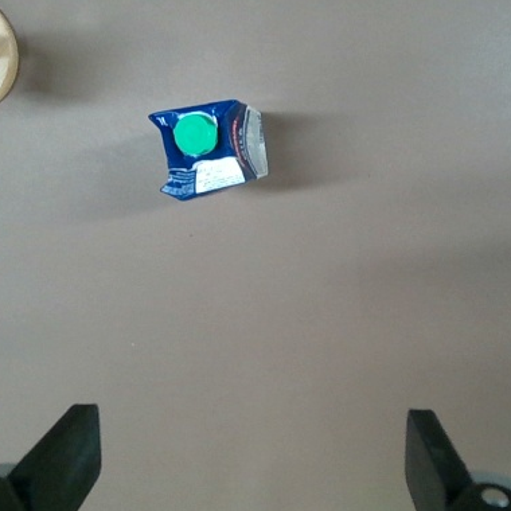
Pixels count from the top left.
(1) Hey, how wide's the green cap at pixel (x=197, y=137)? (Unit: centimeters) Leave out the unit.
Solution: 3.4
